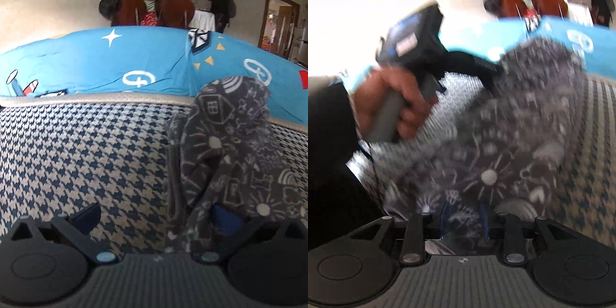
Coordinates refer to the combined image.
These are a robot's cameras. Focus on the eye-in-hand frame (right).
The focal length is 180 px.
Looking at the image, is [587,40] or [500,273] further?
[587,40]

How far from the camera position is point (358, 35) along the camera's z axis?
0.883 m

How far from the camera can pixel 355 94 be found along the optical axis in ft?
0.491

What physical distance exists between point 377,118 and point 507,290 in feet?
0.568

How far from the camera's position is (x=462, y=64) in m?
0.199

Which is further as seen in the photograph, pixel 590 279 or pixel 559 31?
pixel 559 31

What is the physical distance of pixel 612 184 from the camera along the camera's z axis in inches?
5.42

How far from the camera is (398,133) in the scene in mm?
175

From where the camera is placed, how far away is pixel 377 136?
162 mm

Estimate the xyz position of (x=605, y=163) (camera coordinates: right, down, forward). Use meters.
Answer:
(0.170, 0.008, 0.159)

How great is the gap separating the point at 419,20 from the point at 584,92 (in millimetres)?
319

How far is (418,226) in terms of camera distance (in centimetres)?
7.8

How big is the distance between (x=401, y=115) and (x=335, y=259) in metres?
0.149

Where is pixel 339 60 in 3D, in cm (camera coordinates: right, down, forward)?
(-83.8, -65.9, 87.2)

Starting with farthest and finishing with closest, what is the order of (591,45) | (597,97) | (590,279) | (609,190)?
(591,45), (597,97), (609,190), (590,279)

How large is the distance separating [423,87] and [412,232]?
0.535 feet

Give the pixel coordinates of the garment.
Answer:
(497,147)

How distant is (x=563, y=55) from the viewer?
11.75 inches
